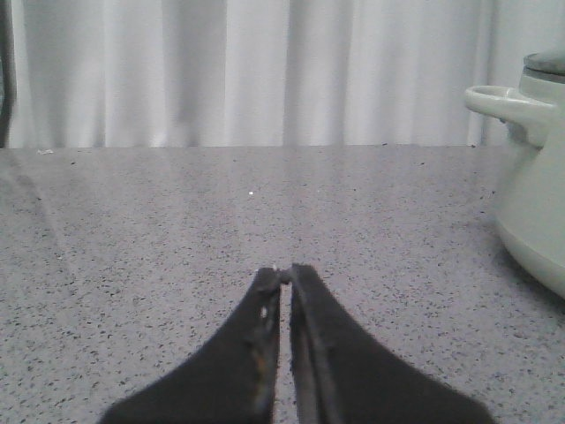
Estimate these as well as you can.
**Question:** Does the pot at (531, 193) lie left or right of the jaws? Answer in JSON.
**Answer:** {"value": "right"}

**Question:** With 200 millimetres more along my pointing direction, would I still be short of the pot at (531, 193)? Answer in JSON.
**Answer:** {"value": false}

